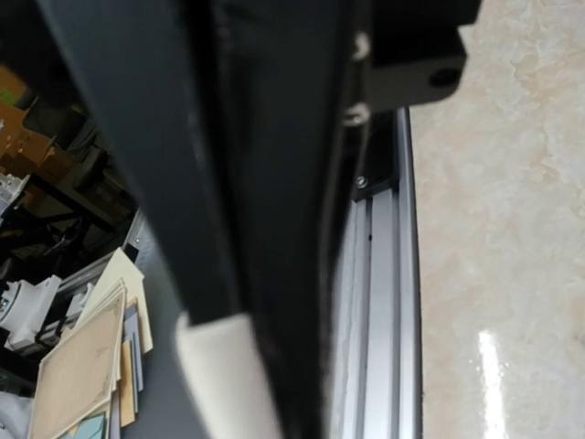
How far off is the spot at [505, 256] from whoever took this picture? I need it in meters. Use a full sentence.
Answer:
From where the picture was taken, the spot at [505, 256] is about 0.320 meters away.
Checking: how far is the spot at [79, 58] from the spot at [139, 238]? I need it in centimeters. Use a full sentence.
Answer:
From the spot at [79, 58] to the spot at [139, 238] it is 80.2 centimeters.
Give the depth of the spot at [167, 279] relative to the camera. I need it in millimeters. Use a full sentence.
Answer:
Looking through the camera, the spot at [167, 279] is about 651 millimeters away.
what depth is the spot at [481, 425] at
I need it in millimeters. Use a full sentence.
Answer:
Along the camera's viewing axis, the spot at [481, 425] is 264 millimeters out.
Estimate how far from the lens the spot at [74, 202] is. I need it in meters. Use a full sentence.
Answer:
From where the picture was taken, the spot at [74, 202] is about 3.374 meters away.
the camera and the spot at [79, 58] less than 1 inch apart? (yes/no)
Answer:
No.
